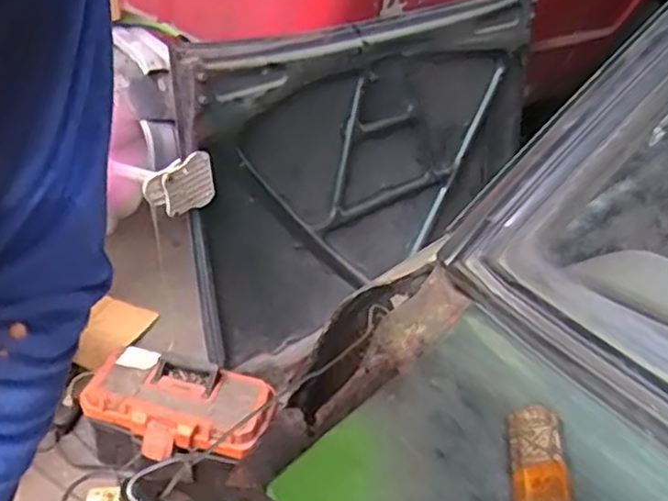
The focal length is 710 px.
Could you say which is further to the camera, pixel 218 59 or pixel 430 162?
pixel 430 162

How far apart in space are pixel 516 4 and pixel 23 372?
5.781 feet

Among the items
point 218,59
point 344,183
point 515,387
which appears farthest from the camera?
point 344,183

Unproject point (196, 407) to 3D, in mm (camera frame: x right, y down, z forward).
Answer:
(-288, 329, 1480)

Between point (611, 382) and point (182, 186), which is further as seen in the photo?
point (182, 186)

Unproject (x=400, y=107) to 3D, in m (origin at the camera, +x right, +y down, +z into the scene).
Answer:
(0.161, -0.349, 1.748)

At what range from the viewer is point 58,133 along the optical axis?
0.967 ft

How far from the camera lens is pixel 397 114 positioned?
1.750 metres

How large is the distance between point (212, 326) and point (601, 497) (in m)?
1.287

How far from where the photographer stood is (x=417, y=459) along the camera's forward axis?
35.6 cm

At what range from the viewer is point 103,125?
31.7 cm

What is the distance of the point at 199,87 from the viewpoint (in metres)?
1.304

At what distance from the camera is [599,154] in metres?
0.458

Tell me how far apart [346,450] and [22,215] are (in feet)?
0.635

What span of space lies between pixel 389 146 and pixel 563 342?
55.95 inches

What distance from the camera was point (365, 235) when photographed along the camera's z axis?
5.973ft

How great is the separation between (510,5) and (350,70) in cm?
51.3

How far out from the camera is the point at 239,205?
156.8 centimetres

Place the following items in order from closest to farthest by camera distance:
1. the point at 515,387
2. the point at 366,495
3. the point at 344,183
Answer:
the point at 366,495
the point at 515,387
the point at 344,183

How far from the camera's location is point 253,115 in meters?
1.491

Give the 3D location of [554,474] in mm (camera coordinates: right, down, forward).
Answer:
(98, 101, 330)

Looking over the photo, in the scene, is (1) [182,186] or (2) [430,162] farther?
(2) [430,162]

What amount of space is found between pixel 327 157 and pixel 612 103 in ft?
4.020
